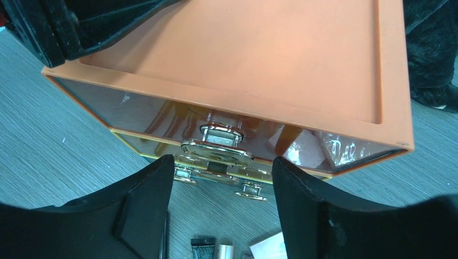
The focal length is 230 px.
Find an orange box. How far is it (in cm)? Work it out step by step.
Location: (277, 74)
Opposite edges: (65, 91), (409, 91)
Span in the image = 409 - 65 = 344 px
True span: about 16.1 cm
Depth = focal length * true span / span in the image = 230 * 16.1 / 344 = 10.8 cm
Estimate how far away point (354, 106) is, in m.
0.103
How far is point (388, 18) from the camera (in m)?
0.118
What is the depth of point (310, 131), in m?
0.100
